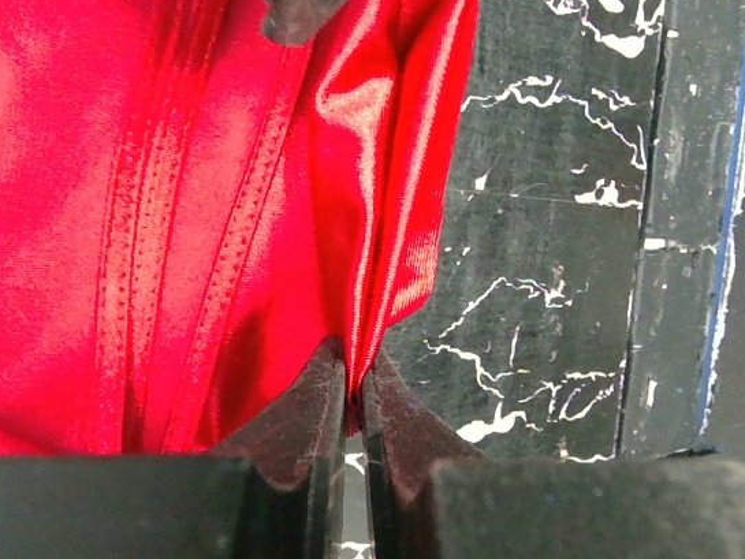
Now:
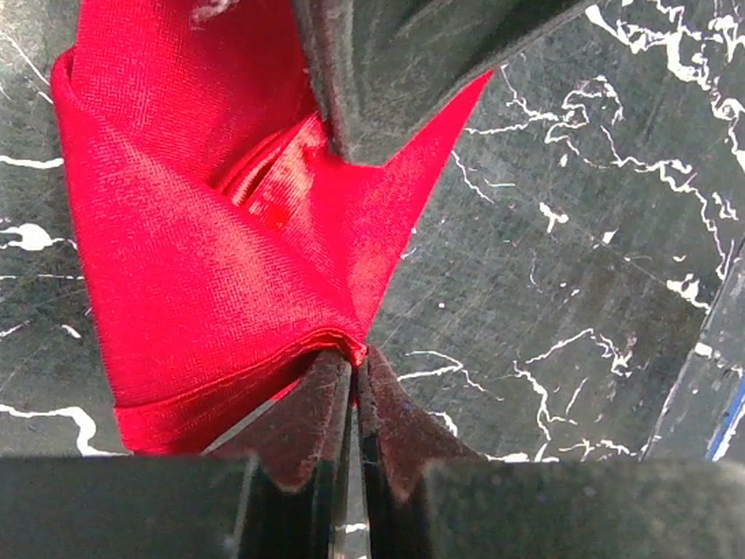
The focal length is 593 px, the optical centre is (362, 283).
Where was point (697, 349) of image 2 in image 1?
[647, 246]
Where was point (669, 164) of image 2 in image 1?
[522, 84]
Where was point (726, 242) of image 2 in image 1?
[631, 131]
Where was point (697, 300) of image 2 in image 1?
[621, 200]
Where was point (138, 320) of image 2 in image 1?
out of view
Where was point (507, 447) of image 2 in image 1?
[456, 421]
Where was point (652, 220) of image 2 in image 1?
[528, 146]
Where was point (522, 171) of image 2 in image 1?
hidden
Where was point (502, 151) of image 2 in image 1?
hidden
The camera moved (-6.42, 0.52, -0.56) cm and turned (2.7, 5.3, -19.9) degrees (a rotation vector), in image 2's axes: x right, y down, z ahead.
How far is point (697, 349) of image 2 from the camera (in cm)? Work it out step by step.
In image 1: (647, 246)
Lens distortion: small
Without the rotation = (647, 246) rotated by (-2.7, -5.3, 19.9) degrees = (575, 361)
Disparity in x = 575 - 697 = -122 px
Pixels from centre = 575 - 362 = 213 px
Depth = (focal length × move right - pixels from centre × move ahead) / disparity = (593 × (-6.42) - 213 × (-0.56)) / (-122) = (-3807.06 - (-119.28)) / (-122) = -3687.78 / (-122) = 30.2 cm
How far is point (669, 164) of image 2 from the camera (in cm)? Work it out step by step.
In image 1: (522, 84)
Lens distortion: small
Without the rotation = (522, 84) rotated by (-2.7, -5.3, 19.9) degrees = (515, 173)
Disparity in x = 515 - 669 = -154 px
Pixels from centre = 515 - 362 = 153 px
Depth = (focal length × move right - pixels from centre × move ahead) / disparity = (593 × (-6.42) - 153 × (-0.56)) / (-154) = (-3807.06 - (-85.68)) / (-154) = -3721.38 / (-154) = 24.2 cm
